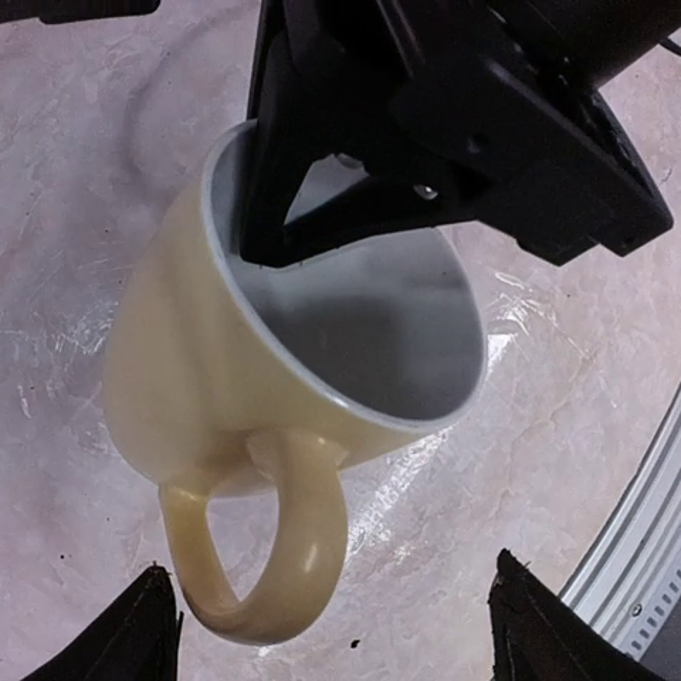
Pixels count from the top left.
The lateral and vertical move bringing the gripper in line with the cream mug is 1.4 cm to the left and 4.2 cm up.
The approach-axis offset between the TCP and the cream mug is 1.6 cm.
